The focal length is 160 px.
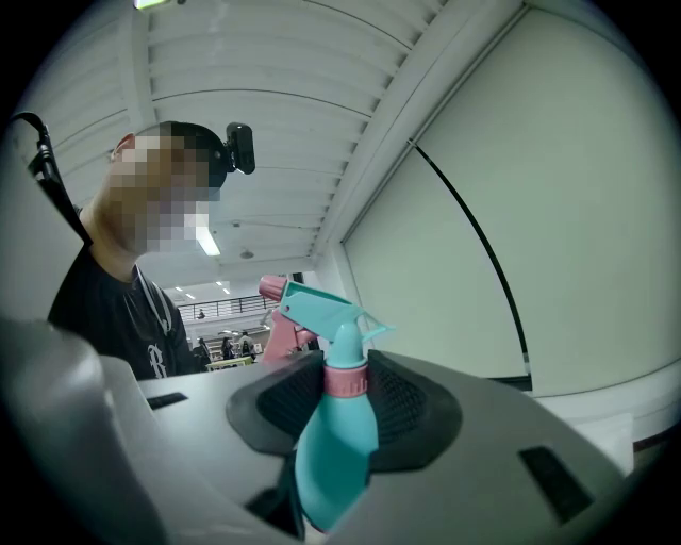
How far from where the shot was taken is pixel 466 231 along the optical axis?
3.227ft

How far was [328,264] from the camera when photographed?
2.861 metres

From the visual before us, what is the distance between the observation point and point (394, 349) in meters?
1.838

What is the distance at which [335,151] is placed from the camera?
59.30 inches

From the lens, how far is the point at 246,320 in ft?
18.178

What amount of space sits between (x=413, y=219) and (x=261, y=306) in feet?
20.976

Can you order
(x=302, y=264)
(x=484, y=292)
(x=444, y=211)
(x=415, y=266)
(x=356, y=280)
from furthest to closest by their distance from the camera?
(x=302, y=264) > (x=356, y=280) > (x=415, y=266) > (x=444, y=211) > (x=484, y=292)

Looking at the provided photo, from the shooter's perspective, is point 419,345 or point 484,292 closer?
point 484,292

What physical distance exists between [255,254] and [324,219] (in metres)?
1.495

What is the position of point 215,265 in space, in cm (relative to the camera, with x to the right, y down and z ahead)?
(-251.2, -12.6, 264.0)

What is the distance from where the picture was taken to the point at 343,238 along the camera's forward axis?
2.643 meters

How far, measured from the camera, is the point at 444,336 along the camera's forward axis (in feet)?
4.019

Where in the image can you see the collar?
[346, 380]

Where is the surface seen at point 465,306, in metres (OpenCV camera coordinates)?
(0.931, 0.261, 1.046)

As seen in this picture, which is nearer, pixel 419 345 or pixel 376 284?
pixel 419 345

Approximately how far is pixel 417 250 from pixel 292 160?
5.188 feet

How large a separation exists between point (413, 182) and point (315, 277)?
281.2cm

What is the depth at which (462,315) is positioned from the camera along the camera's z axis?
3.523 feet
